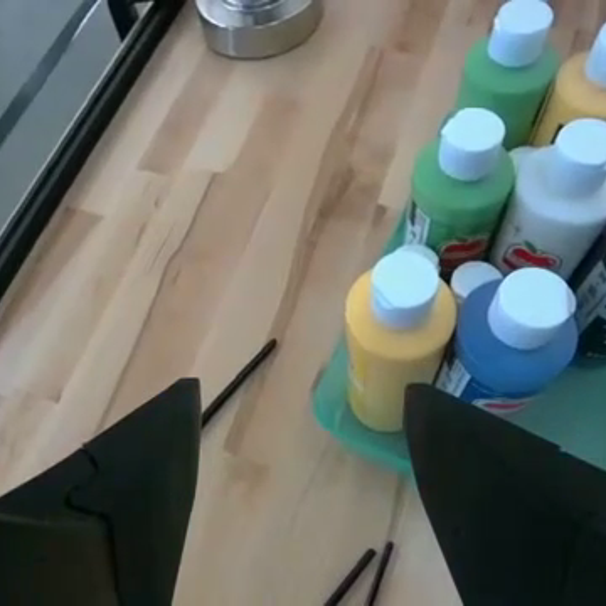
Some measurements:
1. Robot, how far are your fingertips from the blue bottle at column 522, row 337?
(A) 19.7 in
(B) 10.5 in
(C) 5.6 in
C
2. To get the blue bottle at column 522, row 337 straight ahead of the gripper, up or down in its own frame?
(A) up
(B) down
B
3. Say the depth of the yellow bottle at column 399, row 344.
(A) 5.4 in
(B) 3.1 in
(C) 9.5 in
C
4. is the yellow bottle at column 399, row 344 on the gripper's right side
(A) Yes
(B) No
A
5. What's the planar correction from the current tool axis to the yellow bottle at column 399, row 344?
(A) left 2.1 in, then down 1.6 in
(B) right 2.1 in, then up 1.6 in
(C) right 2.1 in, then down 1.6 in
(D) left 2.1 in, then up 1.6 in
C
